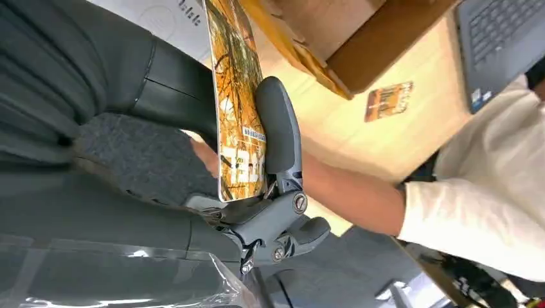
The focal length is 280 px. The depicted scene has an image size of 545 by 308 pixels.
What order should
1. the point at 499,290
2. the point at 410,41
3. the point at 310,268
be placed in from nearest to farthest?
the point at 410,41
the point at 499,290
the point at 310,268

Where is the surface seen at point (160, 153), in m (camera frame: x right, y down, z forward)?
(-0.452, -0.009, 1.113)

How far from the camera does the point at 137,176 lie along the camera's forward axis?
112.3cm

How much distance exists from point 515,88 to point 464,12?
0.312 metres

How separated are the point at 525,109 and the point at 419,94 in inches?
9.60

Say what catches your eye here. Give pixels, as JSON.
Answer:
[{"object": "orange-yellow printed card", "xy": [236, 95]}]

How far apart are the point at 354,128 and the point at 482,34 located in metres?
0.237

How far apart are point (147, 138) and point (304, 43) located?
95.0 centimetres

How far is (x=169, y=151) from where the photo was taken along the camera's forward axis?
1.127 m

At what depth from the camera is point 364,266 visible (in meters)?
2.477

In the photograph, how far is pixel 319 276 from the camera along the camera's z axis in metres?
2.239

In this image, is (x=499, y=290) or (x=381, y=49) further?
(x=499, y=290)

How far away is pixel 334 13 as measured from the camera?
0.252 meters

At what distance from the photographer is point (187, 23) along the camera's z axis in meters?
0.244

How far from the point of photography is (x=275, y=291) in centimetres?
208.0

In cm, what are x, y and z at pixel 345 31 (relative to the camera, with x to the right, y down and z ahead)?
(6.8, -11.6, 25.9)

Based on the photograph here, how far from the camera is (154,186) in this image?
118.5 cm

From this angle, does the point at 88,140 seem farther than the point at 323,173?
Yes
